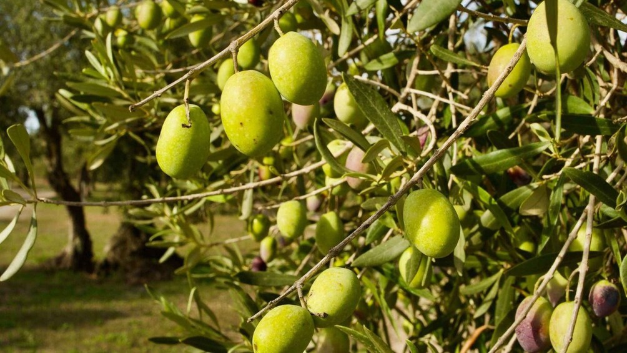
**Question:** The ripening olive at (252, 113): how wide?
**Answer:** 1.9 cm

**Question:** Okay, the narrow green leaf at (497, 160) versus the ripening olive at (252, 113): which one's closer to the camera?
**Answer:** the ripening olive

**Question:** how long the olive stem at (405, 186) in real life
**Answer:** 11.8 cm

**Question:** how far away is the olive stem at (405, 186) from the camera in this shot
**Answer:** 24.6 cm

